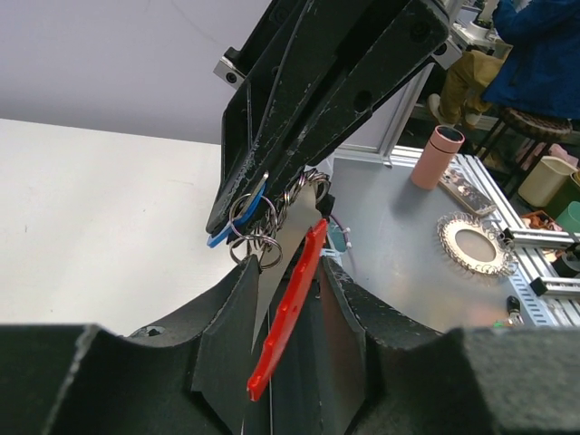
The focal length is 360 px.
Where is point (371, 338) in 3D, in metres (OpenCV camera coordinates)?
(0.015, 0.022, 0.067)

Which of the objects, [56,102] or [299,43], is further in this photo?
[56,102]

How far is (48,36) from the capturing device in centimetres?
64.1

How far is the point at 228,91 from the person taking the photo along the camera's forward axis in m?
0.743

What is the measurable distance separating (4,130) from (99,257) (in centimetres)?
38.1

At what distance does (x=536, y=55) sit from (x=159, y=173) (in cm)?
165.8

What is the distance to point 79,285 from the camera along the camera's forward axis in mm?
500

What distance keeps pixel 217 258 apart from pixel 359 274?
242 mm

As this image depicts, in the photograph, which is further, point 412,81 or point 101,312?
point 412,81

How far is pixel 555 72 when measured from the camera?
1.492m

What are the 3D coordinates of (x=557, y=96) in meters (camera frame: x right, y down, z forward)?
(1.163, -0.554, 1.538)

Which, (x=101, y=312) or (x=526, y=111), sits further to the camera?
(x=526, y=111)

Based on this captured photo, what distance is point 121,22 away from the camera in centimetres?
63.3

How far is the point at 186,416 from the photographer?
6.4 cm

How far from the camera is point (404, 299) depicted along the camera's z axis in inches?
23.59

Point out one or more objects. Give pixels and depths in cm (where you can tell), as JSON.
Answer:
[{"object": "keyring", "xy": [255, 237]}, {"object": "pink cylinder", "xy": [437, 157], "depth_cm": 76.7}, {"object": "pale flat key blade", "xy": [270, 282]}, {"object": "round frilled mirror", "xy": [473, 243]}]

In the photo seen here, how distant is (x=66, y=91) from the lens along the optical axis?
715mm

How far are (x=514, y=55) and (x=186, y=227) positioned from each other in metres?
1.716
